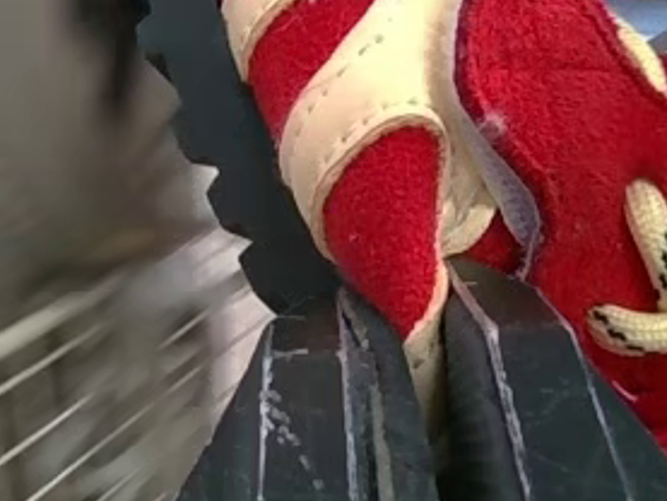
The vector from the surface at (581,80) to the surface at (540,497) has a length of 49 mm.
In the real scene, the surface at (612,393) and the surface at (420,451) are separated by 16 mm, point to point.
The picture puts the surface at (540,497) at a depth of 63 mm.
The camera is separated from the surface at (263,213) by 110 mm.
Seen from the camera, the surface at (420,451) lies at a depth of 68 mm.
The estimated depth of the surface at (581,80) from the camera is 97 mm.
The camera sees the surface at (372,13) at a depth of 93 mm.
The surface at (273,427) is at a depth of 68 mm.
